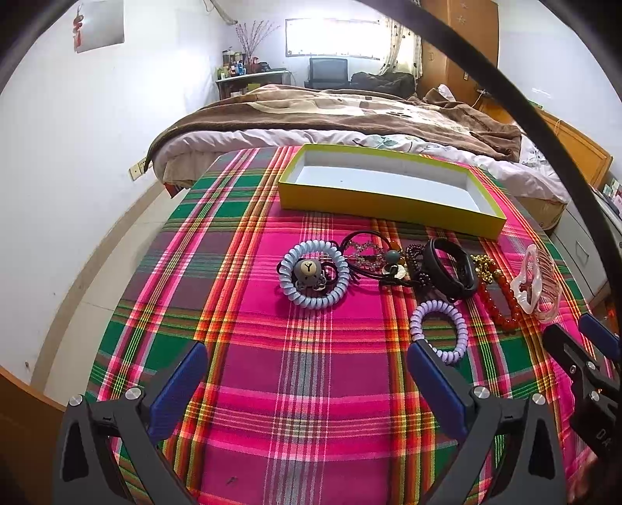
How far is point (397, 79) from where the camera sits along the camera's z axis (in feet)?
5.774

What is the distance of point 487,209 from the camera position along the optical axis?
0.253 metres

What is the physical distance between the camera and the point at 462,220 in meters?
0.225

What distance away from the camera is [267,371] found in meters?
0.146

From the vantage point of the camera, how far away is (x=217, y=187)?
0.317 meters

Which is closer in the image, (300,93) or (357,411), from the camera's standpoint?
(357,411)

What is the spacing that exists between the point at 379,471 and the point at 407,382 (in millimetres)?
63

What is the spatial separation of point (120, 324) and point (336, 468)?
0.677 ft

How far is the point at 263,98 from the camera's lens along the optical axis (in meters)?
0.934

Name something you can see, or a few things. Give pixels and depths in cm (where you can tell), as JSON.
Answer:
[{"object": "blue spiral hair tie", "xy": [313, 301]}, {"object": "lilac spiral hair tie", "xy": [439, 330]}, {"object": "yellow box", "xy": [389, 210], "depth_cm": 24.0}, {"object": "black band", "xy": [451, 272]}, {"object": "white wall", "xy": [78, 155]}]

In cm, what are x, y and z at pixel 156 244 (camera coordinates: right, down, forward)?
(-17.3, -3.1, 23.3)

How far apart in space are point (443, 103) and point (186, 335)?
86.16 inches

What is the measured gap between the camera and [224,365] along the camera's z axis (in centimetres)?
14.7

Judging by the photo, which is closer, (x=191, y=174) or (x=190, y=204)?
(x=190, y=204)

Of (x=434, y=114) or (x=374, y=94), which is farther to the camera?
(x=374, y=94)

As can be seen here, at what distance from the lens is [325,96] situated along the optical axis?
1.176m

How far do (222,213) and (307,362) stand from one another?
0.203 meters

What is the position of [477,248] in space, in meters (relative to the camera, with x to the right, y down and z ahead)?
(0.195, -0.027, 0.224)
